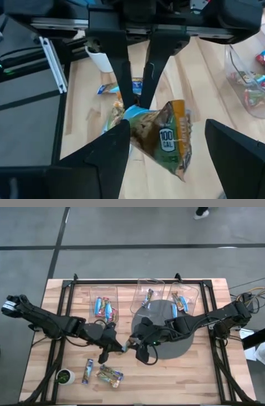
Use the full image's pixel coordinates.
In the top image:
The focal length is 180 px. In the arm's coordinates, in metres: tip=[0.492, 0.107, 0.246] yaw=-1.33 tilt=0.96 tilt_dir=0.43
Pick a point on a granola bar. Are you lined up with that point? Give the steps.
Granola bar: pixel (158, 139)
Going straight down, the gripper lands at: (172, 129)
Error right in the image ≈ -0.007 m
Error up in the image ≈ -0.007 m
Image right, in the arm's axes = (cos(yaw), sin(yaw)) = (cos(-1.33), sin(-1.33)) = (0.238, -0.971)
Image up, in the arm's axes = (-sin(yaw), cos(yaw)) = (0.971, 0.238)
Move = error right · image right + error up · image up = -0.007 · (0.238, -0.971) + (-0.007) · (0.971, 0.238) = (-0.008, 0.005) m
New position = tip + move = (0.492, 0.107) + (-0.008, 0.005) = (0.484, 0.112) m
Length of the move = √((-0.008)² + 0.005²) = 0.009 m
Lined up (within 0.02 m)? 0.009 < 0.02, so yes
